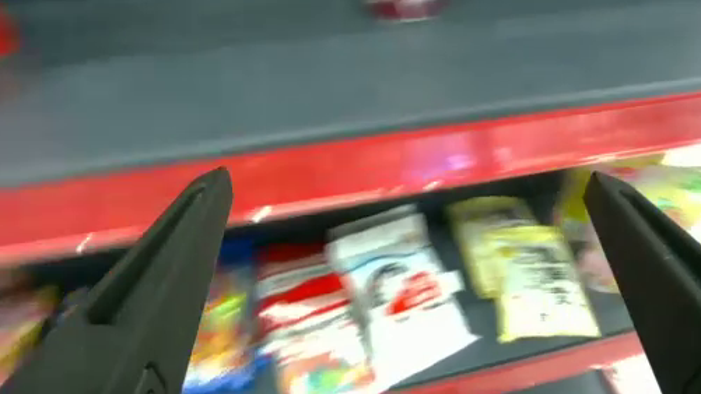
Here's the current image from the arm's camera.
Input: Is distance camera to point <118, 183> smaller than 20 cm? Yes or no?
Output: No.
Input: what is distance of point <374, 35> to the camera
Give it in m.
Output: ~0.385 m.
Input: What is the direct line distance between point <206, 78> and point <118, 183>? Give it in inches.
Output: ~4.5 in.
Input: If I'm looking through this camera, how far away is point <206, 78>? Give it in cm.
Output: ~34.5 cm.
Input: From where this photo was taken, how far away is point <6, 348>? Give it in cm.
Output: ~61.6 cm.
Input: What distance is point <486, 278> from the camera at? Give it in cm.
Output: ~67.8 cm.
